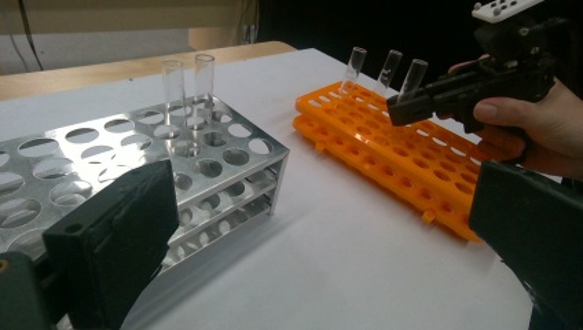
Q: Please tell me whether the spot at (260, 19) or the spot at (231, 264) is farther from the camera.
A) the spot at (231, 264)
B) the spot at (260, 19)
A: B
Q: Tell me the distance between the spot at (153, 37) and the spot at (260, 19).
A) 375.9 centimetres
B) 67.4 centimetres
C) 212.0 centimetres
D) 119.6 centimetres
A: D
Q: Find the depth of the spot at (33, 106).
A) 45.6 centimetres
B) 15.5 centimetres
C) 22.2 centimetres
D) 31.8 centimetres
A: D
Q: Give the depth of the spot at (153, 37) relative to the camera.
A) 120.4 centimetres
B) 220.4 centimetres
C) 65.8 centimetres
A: B
